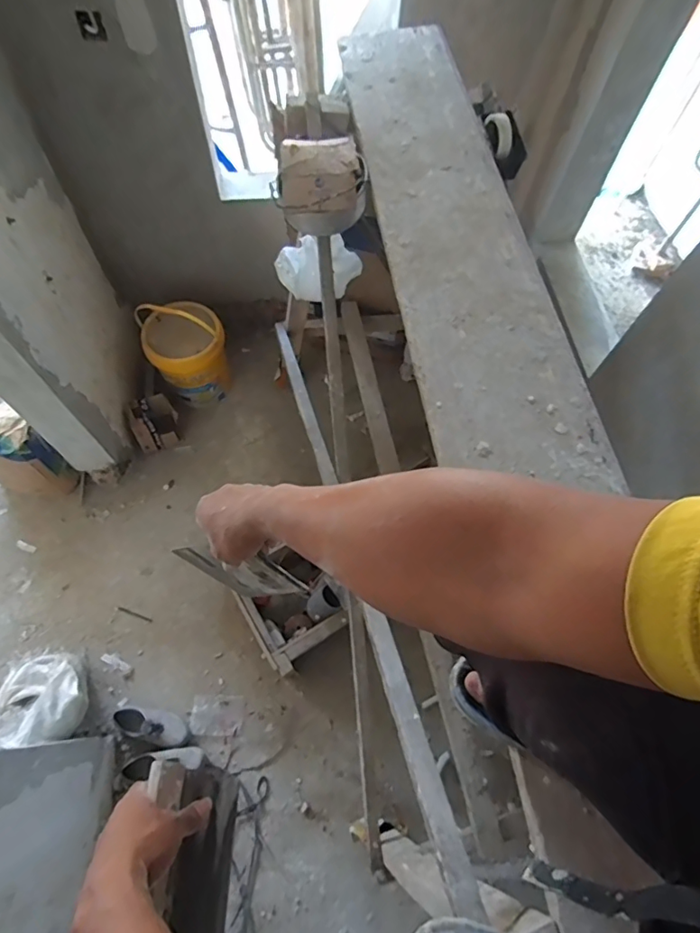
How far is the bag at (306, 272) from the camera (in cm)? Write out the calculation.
Edge pixels: (274, 268), (362, 268)
Real size ≈ 22.7 cm
Size in the image = 362 − 274 = 88 px
Focal length ≈ 500 px
Distance = focal length × real size / size in the image = 500 × 22.7 / 88 = 129.0 cm
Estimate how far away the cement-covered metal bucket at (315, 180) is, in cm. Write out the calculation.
Edge pixels: (323, 139), (323, 236)
Real size ≈ 20.6 cm
Size in the image = 236 − 139 = 97 px
Distance = focal length × real size / size in the image = 500 × 20.6 / 97 = 106.2 cm
